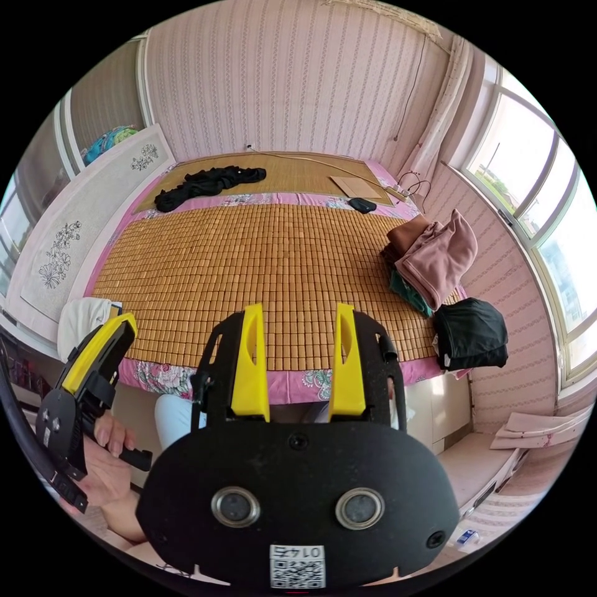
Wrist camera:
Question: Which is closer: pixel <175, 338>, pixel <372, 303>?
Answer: Pixel <175, 338>.

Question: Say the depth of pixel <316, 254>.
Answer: 80.6 cm.

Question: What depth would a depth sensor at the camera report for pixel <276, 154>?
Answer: 139.0 cm.

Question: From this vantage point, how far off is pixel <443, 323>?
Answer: 62.5 cm.

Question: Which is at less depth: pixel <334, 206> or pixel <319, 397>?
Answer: Pixel <319, 397>.

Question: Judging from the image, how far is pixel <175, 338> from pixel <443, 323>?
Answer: 111.8 cm.

